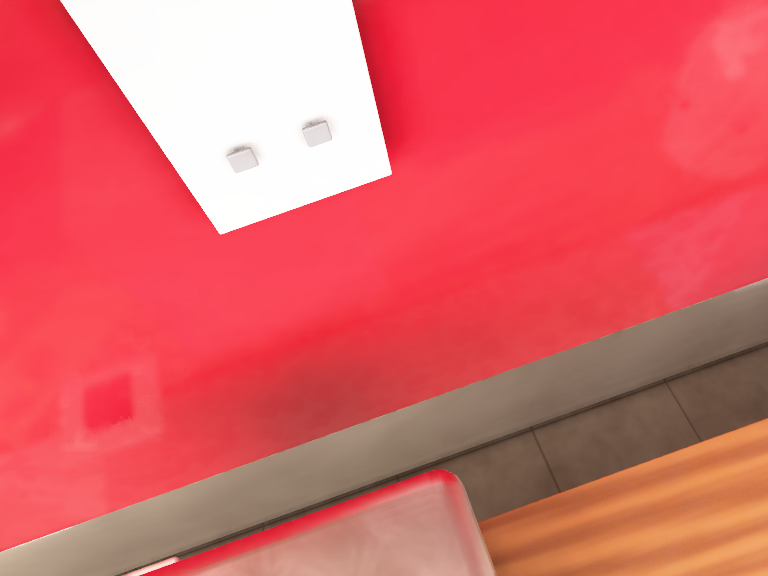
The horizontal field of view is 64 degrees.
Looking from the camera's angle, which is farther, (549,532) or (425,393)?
(425,393)

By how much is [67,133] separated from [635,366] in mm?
1664

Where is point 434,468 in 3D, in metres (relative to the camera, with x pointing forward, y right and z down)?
(1.945, 0.159, 0.567)

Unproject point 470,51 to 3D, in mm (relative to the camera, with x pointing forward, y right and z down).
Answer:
(500, 70, -191)

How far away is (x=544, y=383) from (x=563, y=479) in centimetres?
39.8

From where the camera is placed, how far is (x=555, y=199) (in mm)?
709

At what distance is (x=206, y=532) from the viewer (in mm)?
1855

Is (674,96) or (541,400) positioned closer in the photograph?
(674,96)

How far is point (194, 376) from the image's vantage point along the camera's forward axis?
2.605 feet

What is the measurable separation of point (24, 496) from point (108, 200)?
65.4 centimetres

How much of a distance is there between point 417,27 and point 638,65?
23.4 centimetres

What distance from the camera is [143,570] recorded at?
40.71 inches

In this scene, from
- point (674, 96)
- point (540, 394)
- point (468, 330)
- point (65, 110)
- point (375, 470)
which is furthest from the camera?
point (375, 470)

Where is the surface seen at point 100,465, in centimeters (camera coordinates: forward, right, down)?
(92.7, -42.4, 26.6)

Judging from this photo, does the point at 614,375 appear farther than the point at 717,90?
Yes

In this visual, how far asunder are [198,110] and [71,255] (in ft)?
0.711

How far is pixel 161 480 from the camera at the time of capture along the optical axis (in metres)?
1.046

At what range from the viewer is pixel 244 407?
911mm

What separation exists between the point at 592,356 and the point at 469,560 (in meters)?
1.142

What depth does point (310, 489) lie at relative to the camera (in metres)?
1.812

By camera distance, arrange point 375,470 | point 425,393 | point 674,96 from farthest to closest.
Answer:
1. point 375,470
2. point 425,393
3. point 674,96

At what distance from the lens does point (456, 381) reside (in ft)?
3.531

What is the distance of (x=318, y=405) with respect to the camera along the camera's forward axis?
0.985 m
